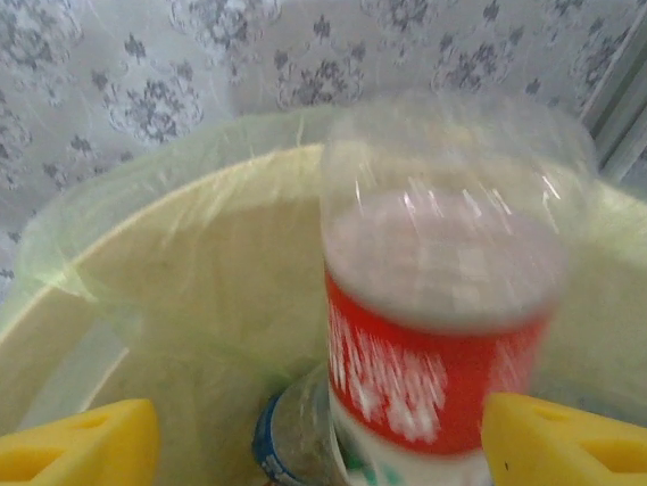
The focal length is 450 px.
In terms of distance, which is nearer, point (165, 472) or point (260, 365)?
point (165, 472)

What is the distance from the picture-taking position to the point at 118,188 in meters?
0.153

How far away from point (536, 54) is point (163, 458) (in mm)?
370

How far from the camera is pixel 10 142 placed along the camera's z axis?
0.972 feet

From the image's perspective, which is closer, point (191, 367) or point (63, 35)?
point (191, 367)

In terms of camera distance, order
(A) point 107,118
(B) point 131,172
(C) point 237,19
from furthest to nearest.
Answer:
1. (A) point 107,118
2. (C) point 237,19
3. (B) point 131,172

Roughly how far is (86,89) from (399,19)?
0.678ft

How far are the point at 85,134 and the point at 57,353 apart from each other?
21.3cm

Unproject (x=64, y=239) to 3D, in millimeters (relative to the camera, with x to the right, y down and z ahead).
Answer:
(-83, -1, 140)

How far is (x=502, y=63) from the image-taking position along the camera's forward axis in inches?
13.18

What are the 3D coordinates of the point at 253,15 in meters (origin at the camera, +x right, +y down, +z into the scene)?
(-0.043, -0.137, 0.268)

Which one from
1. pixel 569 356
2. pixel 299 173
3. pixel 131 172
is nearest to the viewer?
pixel 131 172

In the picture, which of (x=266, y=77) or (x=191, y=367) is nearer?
(x=191, y=367)

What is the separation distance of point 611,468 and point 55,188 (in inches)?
14.65

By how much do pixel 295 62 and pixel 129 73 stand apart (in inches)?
4.20

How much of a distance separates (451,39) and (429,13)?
0.029 metres

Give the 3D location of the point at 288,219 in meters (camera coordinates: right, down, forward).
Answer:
(-0.016, -0.011, 0.197)

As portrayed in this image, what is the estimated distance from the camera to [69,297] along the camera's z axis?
13.9cm

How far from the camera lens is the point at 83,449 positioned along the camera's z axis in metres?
0.067

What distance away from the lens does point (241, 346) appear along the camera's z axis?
0.246 meters

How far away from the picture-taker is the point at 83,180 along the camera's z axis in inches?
13.11

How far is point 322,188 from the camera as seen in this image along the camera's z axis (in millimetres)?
185

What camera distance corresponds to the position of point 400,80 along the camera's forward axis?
0.327 meters
